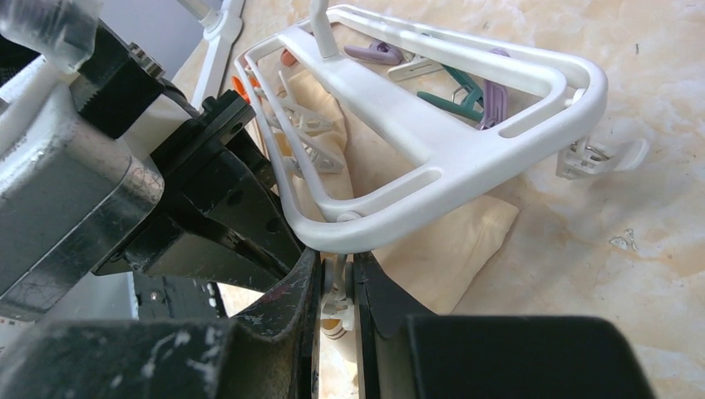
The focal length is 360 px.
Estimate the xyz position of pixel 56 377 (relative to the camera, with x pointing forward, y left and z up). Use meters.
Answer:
(0.030, 0.025, -0.015)

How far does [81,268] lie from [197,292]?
32.7cm

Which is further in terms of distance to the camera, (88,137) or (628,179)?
(628,179)

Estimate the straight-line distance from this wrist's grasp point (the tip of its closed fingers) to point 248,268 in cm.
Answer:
4.5

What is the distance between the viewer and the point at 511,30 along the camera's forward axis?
0.266 meters

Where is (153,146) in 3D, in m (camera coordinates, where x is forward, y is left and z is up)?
(0.120, 0.067, 0.019)

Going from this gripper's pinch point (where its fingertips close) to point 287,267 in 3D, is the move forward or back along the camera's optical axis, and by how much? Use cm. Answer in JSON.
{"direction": "forward", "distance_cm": 2.5}

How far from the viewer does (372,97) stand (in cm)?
18.9

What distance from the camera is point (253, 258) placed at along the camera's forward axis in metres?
0.161

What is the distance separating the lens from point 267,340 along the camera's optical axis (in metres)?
0.042

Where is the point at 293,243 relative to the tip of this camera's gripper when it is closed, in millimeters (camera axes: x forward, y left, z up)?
(21, 24, 1)

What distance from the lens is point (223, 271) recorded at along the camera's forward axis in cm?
15.3

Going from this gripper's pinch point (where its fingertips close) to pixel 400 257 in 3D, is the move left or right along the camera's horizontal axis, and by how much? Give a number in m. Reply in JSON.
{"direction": "right", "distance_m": 0.035}

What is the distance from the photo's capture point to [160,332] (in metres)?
0.033

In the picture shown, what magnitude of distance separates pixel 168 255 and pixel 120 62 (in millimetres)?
74

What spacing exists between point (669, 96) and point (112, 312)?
58.3 cm

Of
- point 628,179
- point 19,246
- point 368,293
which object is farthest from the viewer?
point 628,179

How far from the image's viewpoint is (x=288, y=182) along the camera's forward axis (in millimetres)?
159

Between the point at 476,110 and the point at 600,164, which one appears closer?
the point at 600,164

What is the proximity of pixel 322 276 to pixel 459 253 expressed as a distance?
0.414 ft

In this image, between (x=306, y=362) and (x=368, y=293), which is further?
(x=368, y=293)

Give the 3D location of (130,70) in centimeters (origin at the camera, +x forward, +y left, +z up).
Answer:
(7.1, 4.4, 2.6)

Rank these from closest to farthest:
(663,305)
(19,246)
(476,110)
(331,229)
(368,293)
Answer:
(19,246) → (368,293) → (331,229) → (663,305) → (476,110)

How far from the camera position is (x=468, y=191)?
124 mm

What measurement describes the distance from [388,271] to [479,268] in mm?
56

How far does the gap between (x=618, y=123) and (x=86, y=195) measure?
248mm

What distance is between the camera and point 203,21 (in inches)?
20.29
